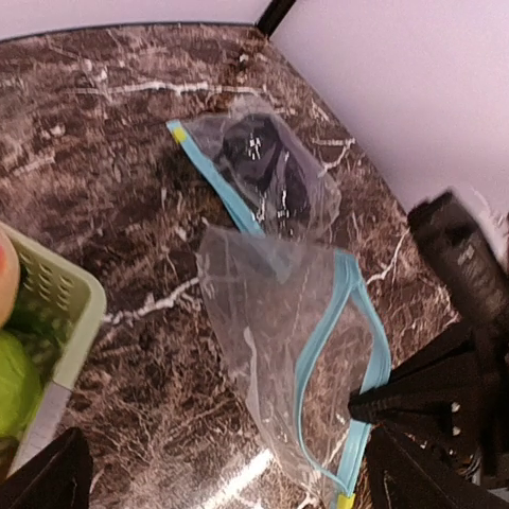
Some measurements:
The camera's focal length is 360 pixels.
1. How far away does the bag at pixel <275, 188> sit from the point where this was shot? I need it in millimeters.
approximately 354 millimeters
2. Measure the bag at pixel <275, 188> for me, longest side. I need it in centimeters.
approximately 15.8 centimeters
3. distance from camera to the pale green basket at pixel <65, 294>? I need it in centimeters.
approximately 22.3 centimeters
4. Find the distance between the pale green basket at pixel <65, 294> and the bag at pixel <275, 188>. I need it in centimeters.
approximately 22.3 centimeters
